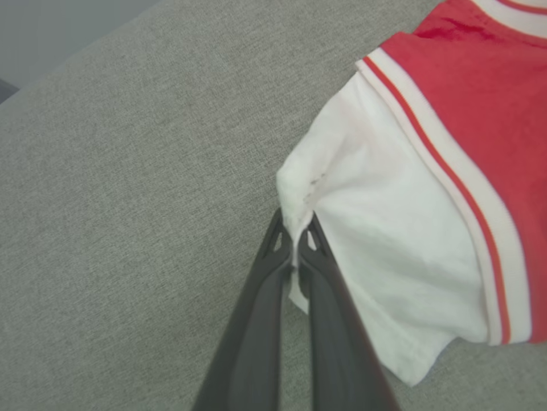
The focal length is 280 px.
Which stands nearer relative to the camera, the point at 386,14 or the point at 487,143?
the point at 487,143

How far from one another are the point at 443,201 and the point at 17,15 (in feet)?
1.684

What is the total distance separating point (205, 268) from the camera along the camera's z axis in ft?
0.498

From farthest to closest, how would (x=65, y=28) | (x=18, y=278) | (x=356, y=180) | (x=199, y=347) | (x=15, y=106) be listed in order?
(x=65, y=28) > (x=15, y=106) > (x=18, y=278) > (x=199, y=347) > (x=356, y=180)

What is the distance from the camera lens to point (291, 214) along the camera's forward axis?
3.73 inches

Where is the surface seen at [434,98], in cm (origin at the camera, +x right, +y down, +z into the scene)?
(8.3, -5.5, 13.7)

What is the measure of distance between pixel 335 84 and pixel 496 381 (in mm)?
171

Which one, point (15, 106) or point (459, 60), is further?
point (15, 106)

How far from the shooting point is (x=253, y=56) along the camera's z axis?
16.9 cm

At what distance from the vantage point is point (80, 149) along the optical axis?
180mm

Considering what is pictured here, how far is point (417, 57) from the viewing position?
0.143 m

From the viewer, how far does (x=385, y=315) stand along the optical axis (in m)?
0.126

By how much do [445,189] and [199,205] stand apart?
0.417 feet

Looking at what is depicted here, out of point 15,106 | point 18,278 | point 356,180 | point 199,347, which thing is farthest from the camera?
point 15,106

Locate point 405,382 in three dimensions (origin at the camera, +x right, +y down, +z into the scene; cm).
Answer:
(6.3, 8.4, 12.9)

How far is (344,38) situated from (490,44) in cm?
7.8

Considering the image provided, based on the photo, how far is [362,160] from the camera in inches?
5.02

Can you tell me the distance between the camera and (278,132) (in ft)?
0.513

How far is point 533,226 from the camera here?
0.116 m

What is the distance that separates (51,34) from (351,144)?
47.3cm

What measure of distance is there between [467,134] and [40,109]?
0.275m

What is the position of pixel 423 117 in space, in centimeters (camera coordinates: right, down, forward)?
(7.6, -4.4, 13.6)

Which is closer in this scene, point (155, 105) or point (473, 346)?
point (473, 346)
